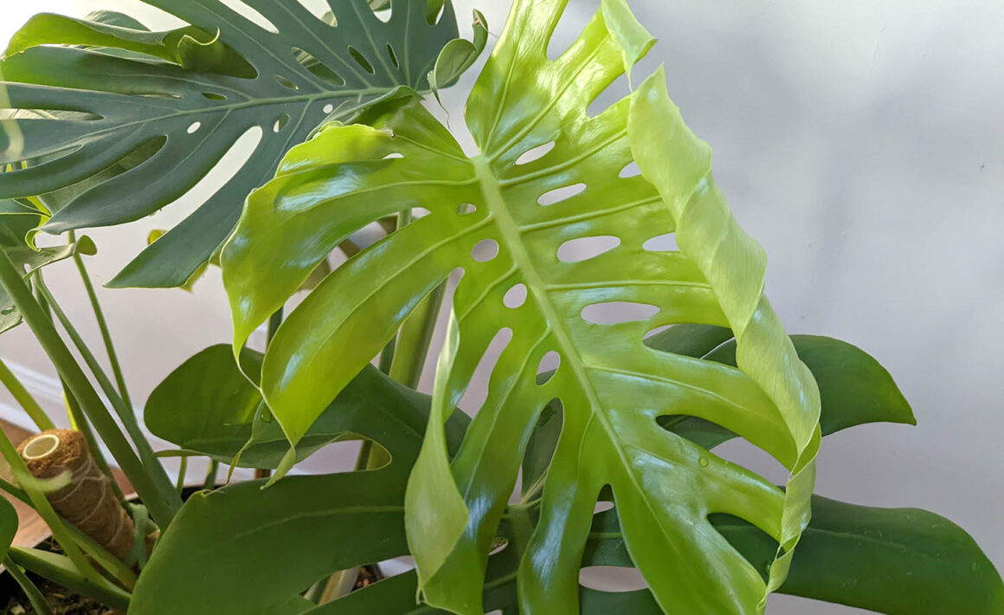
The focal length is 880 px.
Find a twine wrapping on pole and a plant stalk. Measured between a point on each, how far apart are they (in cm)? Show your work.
Twine wrapping on pole: pixel (80, 488), depth ≈ 78.4 cm
Plant stalk: pixel (126, 420), depth ≈ 82.7 cm
Gap across the image ≈ 6.0 cm
Depth gap = 82.7 − 78.4 = 4.3 cm
Total distance = √(gap across the image² + depth gap²) = √(6.0² + 4.3²) = 7.4 cm
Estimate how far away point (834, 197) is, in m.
0.87
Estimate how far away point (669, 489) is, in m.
0.57
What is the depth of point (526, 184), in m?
0.64
